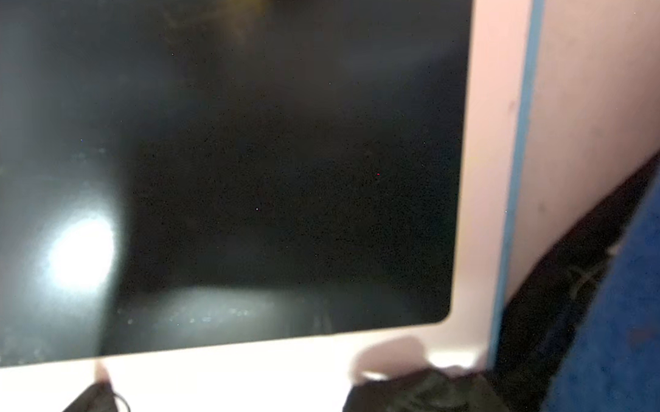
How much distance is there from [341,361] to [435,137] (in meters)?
0.06

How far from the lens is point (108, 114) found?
2.77 inches

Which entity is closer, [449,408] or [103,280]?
[103,280]

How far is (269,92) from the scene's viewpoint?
0.233ft

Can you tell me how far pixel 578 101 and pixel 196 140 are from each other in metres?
0.07

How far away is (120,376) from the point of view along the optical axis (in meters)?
0.10

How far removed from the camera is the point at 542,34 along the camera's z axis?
2.81 inches

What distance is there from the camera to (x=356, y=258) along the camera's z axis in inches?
3.52

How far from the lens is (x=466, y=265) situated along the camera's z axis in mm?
93

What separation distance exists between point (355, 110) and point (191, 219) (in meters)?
0.04

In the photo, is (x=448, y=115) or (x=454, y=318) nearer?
(x=448, y=115)

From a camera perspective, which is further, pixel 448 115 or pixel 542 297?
pixel 542 297

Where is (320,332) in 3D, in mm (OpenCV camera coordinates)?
(-3, 27, 99)

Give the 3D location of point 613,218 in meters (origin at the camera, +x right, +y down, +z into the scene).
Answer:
(0.058, 0.002, 0.088)

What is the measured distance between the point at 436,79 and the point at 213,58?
0.129ft

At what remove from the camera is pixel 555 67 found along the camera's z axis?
0.07 m

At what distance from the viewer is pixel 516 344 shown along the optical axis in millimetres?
104

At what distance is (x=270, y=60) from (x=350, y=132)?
1.9cm

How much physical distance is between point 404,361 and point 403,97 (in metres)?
0.06

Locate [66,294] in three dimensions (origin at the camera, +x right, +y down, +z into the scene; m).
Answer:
(-0.058, 0.018, 0.088)

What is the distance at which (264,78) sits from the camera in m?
0.07
